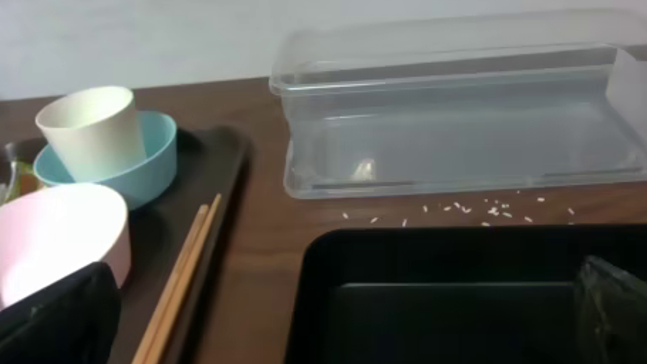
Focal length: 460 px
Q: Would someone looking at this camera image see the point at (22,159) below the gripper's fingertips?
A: No.
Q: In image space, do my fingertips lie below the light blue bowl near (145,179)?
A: Yes.
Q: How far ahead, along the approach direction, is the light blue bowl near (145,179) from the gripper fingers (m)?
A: That'd be 0.259 meters.
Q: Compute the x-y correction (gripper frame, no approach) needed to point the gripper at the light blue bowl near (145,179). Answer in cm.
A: It's 16.0 centimeters left and 12.3 centimeters down.
